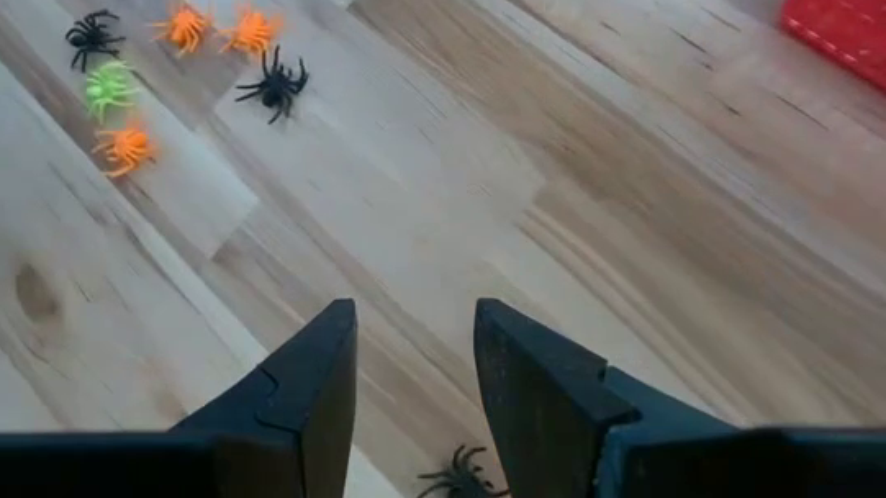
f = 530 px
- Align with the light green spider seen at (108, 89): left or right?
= left
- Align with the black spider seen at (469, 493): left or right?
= right
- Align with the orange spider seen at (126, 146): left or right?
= left
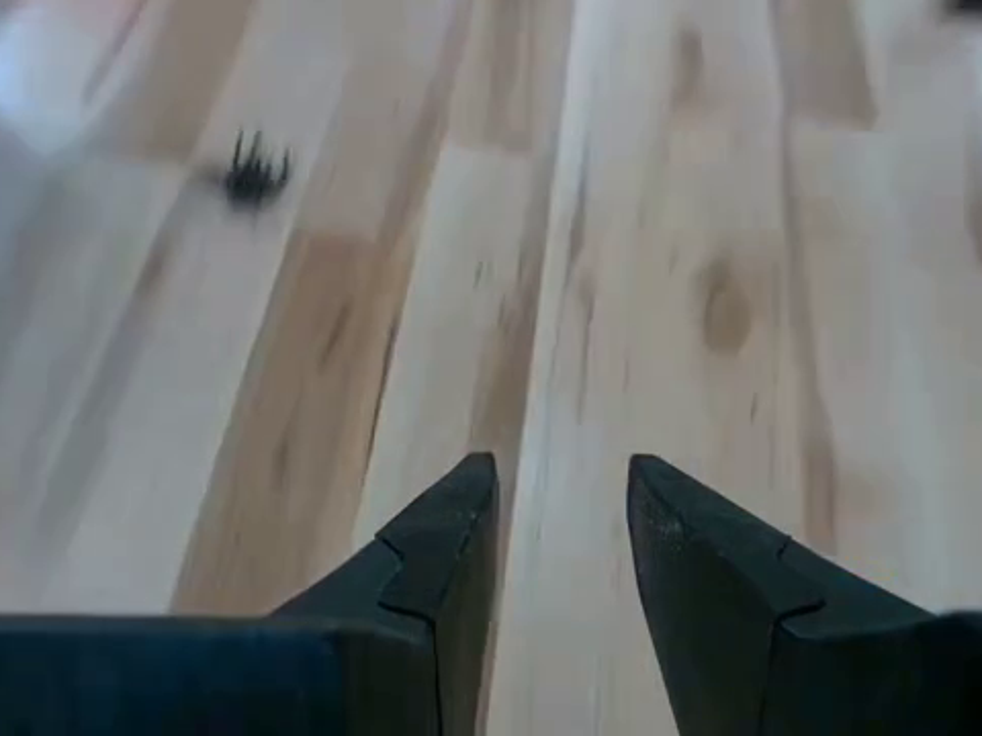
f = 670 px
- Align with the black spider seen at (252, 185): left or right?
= left
